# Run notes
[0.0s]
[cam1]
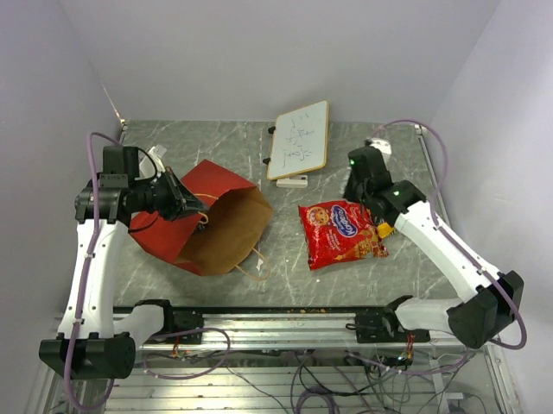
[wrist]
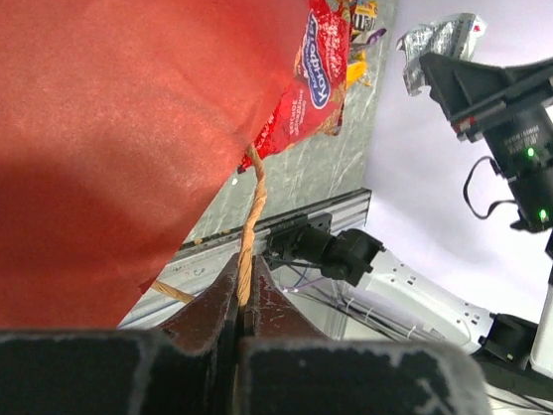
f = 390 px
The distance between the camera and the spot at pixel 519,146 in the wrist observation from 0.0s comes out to 37 cm.
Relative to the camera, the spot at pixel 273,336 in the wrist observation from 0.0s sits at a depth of 7 cm.
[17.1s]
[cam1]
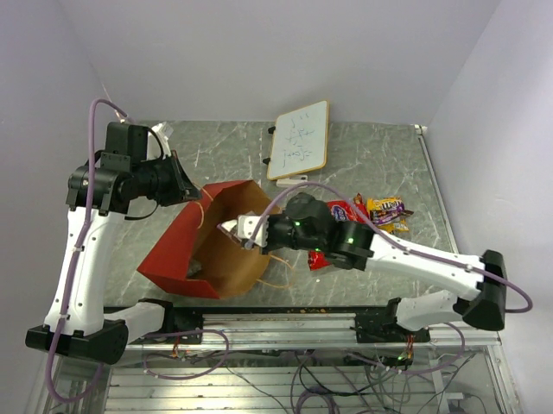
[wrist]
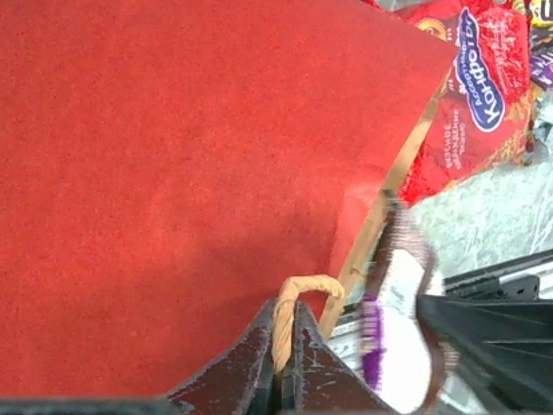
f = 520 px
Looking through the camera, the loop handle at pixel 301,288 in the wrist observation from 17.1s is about 15 cm away.
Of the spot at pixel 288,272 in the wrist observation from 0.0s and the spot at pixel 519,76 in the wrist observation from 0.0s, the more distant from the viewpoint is the spot at pixel 288,272 in the wrist observation from 0.0s.
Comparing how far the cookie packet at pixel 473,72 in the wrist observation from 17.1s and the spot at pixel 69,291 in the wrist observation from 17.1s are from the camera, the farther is the cookie packet at pixel 473,72 in the wrist observation from 17.1s.
